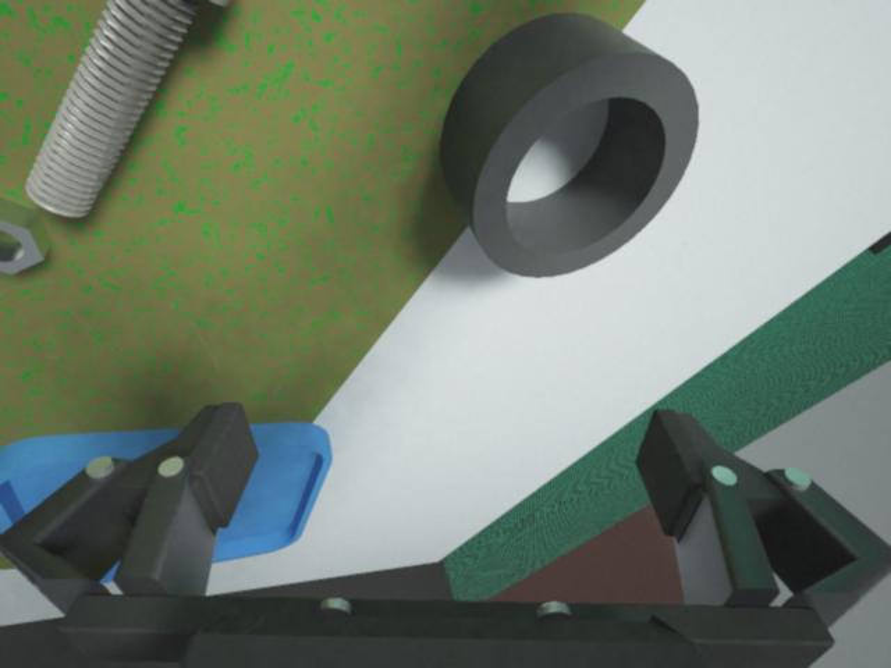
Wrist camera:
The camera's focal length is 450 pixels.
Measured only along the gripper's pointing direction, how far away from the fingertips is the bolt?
About 7.8 cm.
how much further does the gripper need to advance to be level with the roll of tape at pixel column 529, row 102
About 10.1 cm.
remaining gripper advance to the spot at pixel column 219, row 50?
About 11.0 cm.
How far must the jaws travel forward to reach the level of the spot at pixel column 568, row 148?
About 17.4 cm.
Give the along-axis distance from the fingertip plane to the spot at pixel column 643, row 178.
About 14.2 cm.
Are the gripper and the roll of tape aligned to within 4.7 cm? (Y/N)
N.
